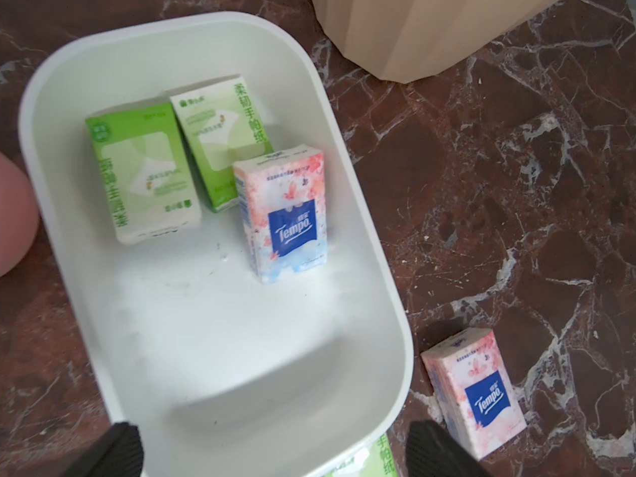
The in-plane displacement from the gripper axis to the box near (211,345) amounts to 1.7 in to the left and 2.9 in down.
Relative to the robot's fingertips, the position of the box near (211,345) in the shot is higher.
